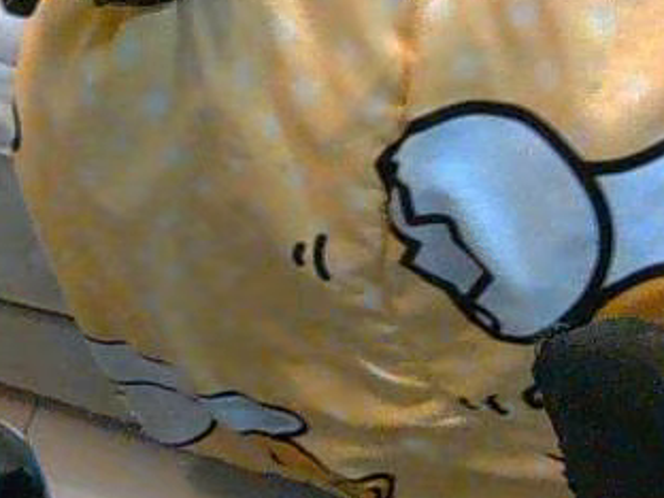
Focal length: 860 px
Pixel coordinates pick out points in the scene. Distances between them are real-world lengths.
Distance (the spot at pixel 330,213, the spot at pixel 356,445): 19.1 cm
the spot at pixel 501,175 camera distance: 35.4 cm
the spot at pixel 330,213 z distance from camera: 39.3 cm
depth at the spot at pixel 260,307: 45.4 cm
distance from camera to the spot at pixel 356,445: 52.7 cm
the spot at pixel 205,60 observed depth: 36.2 cm
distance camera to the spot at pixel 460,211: 36.7 cm
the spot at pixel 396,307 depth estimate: 42.1 cm
